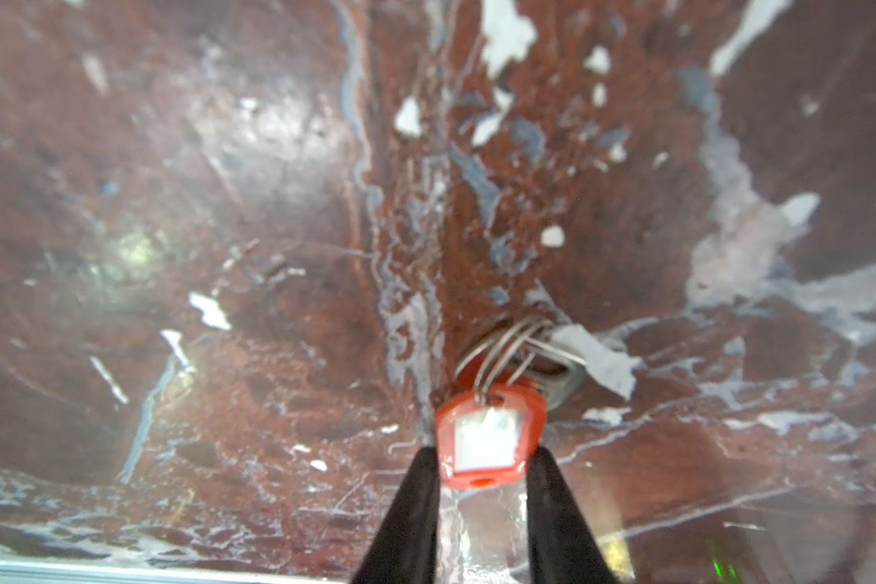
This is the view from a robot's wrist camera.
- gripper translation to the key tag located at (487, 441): Right 0.1 inches, up 0.4 inches, back 0.1 inches
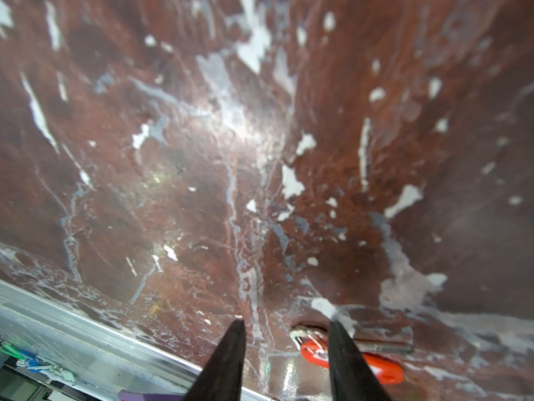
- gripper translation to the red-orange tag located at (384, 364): Right 1.8 inches, down 0.8 inches, back 0.1 inches
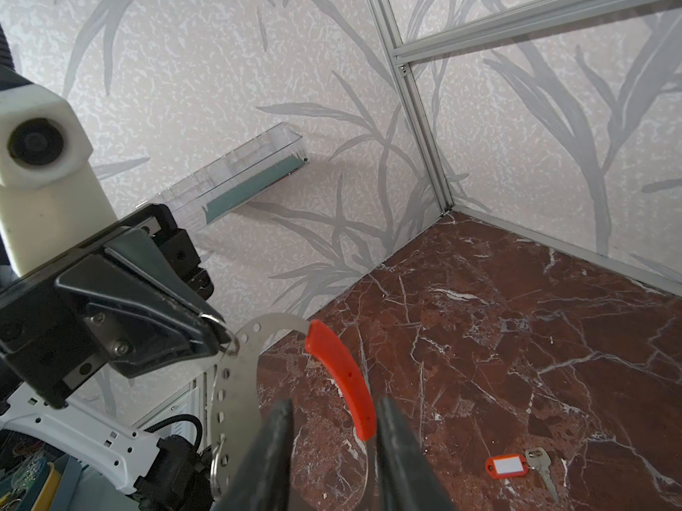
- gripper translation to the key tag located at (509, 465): Right 8.7 inches, down 13.0 inches, forward 6.5 inches
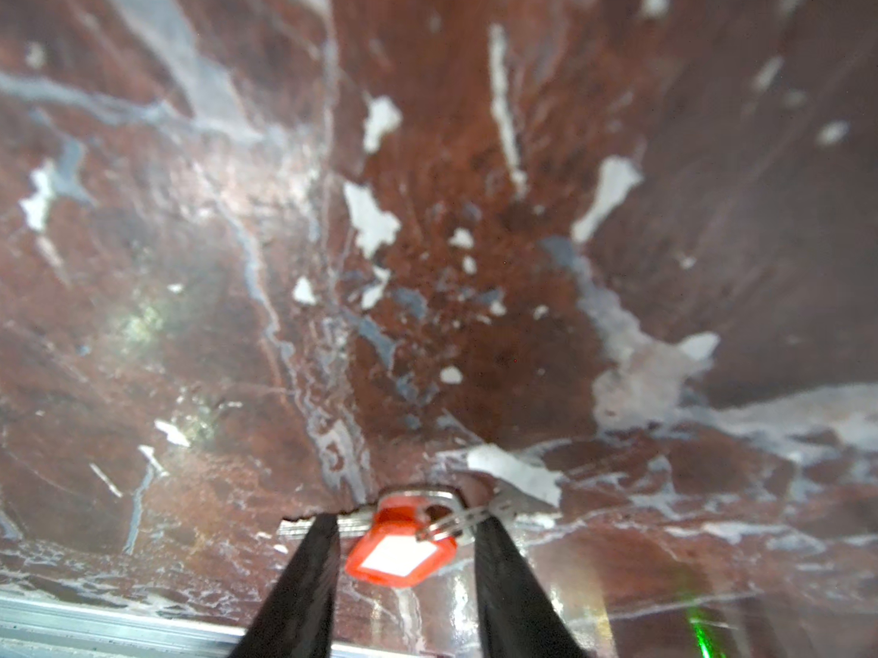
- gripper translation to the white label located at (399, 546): Right 0.0 inches, down 0.3 inches, forward 0.1 inches
